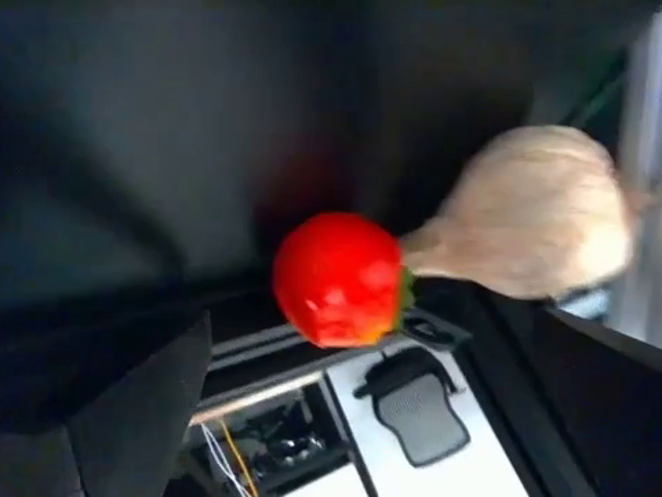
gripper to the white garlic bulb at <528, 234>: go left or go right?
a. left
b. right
b. right
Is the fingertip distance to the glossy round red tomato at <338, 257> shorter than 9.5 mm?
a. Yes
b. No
b. No
